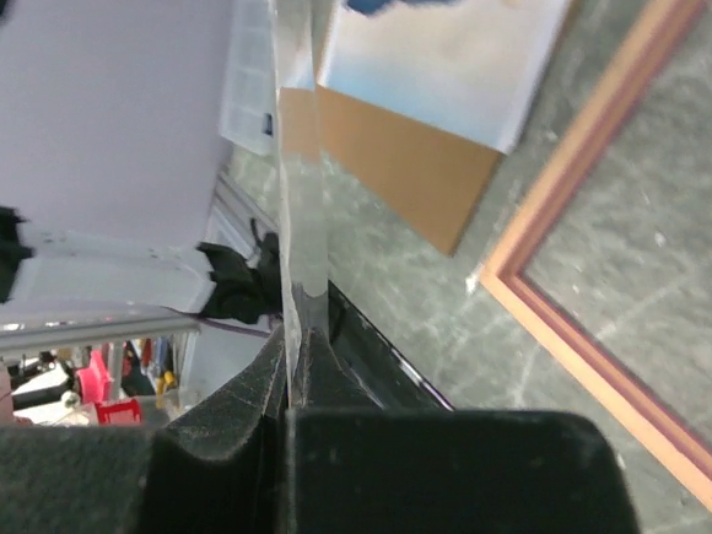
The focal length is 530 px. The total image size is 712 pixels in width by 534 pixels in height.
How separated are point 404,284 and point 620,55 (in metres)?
0.28

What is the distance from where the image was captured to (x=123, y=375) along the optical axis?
4.911ft

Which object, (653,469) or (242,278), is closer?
(653,469)

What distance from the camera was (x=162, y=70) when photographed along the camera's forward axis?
0.74 meters

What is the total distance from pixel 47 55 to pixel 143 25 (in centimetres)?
12.9

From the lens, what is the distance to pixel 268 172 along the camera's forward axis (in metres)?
0.76

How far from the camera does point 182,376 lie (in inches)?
42.51

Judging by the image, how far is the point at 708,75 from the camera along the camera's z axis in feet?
1.11

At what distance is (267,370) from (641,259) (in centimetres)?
34.4

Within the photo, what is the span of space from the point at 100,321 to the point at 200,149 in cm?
32.6

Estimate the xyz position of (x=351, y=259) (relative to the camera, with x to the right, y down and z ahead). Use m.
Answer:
(-0.006, -0.009, 0.620)

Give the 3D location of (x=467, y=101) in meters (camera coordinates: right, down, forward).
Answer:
(0.097, -0.147, 0.478)

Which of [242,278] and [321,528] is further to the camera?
[242,278]

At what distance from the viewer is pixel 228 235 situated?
2.814 ft

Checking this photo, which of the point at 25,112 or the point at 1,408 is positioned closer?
the point at 25,112

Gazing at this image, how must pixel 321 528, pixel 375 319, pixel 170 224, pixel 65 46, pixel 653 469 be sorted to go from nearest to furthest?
pixel 321 528 < pixel 653 469 < pixel 375 319 < pixel 65 46 < pixel 170 224

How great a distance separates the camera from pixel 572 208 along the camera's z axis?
41.0cm

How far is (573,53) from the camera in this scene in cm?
40.3

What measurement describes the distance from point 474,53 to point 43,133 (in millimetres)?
573

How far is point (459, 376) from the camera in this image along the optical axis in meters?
0.50

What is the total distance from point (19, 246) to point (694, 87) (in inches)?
20.55

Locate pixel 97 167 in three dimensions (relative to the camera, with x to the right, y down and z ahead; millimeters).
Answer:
(-382, -147, 760)

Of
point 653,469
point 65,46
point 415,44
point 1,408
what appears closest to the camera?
point 653,469
